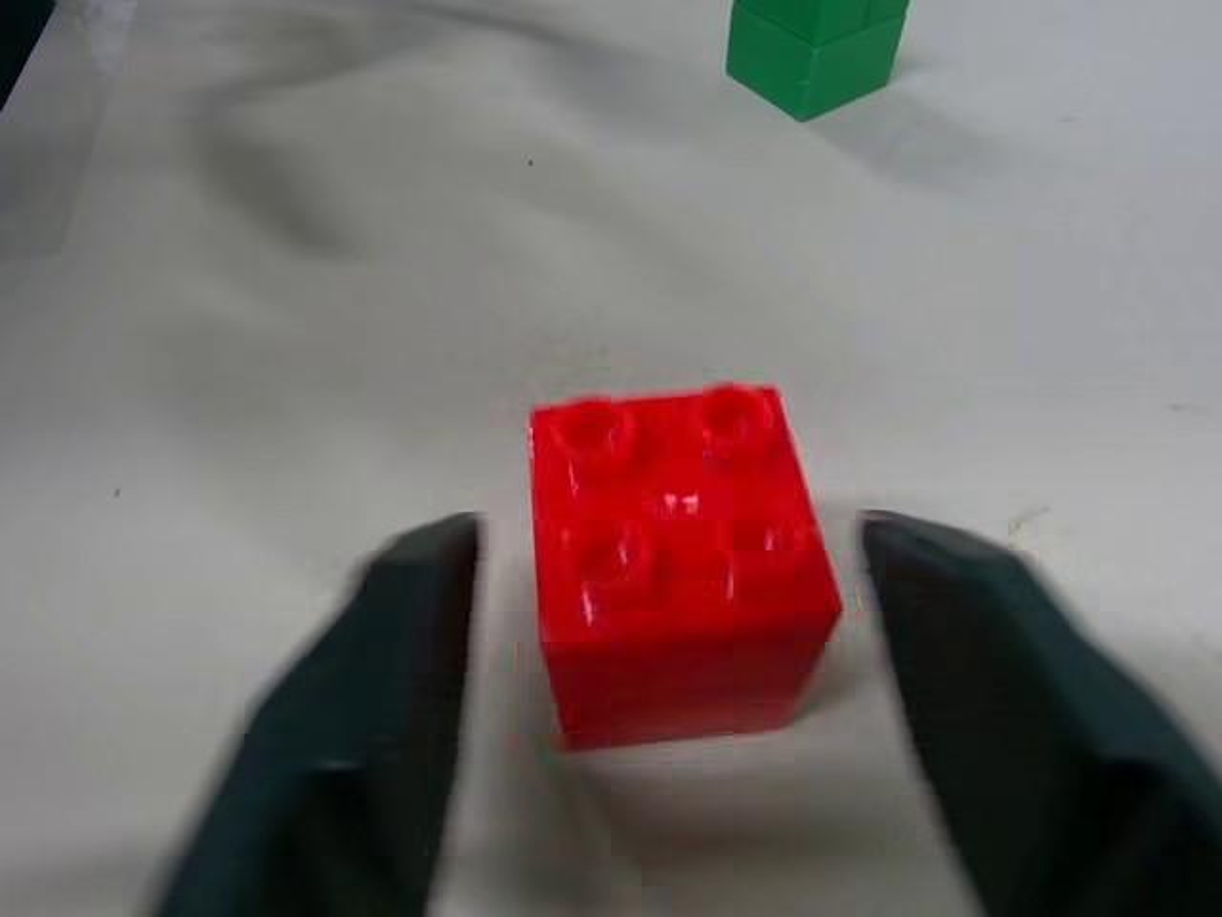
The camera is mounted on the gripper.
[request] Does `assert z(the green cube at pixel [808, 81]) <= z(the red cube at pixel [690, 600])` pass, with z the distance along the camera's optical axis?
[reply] no
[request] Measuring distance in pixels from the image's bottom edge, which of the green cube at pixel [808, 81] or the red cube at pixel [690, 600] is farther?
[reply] the green cube
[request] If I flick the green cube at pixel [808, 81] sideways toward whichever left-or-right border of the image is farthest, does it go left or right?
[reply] left
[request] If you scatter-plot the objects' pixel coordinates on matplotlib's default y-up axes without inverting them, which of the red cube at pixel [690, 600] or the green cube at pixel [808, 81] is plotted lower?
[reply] the green cube
